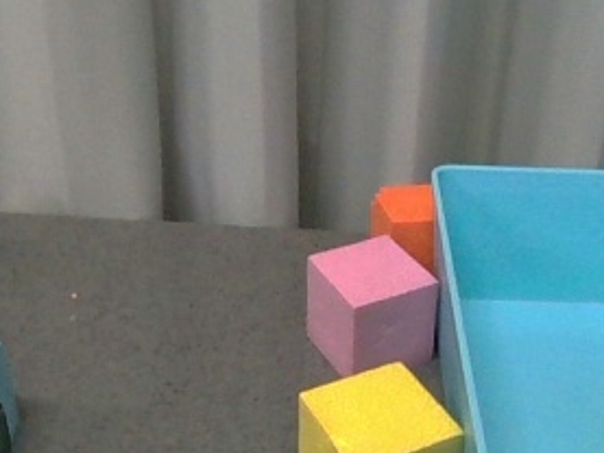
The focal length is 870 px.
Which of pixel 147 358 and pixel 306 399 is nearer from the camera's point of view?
pixel 306 399

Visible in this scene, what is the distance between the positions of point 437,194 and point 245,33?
0.20 m

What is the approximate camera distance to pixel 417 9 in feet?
2.05

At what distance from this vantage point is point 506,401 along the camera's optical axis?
1.696 ft

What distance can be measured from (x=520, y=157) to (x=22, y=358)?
422 millimetres

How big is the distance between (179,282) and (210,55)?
6.73 inches

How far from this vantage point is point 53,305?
601 millimetres

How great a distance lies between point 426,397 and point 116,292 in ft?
0.90

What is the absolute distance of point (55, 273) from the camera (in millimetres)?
637

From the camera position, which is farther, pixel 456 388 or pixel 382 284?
pixel 382 284

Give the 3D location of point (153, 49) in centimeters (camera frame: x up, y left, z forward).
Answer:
(13.5, 11.3, 65.8)

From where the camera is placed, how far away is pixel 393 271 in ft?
1.73

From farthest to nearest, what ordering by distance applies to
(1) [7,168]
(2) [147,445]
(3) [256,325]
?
(1) [7,168], (3) [256,325], (2) [147,445]

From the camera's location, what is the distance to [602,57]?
63.5cm

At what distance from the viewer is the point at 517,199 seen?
0.57m

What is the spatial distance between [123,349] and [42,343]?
5.5cm

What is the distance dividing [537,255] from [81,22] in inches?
14.15

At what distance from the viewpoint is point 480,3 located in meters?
0.67

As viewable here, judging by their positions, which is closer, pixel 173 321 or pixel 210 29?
pixel 173 321

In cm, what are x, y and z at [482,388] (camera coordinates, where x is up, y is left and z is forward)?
(-9.8, -10.9, 52.7)

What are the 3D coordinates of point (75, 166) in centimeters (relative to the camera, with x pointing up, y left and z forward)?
(4.8, 18.0, 68.5)

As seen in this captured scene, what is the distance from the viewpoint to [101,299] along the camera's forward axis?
24.02 inches

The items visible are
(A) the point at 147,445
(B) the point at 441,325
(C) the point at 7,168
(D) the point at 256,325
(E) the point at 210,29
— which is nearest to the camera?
(A) the point at 147,445
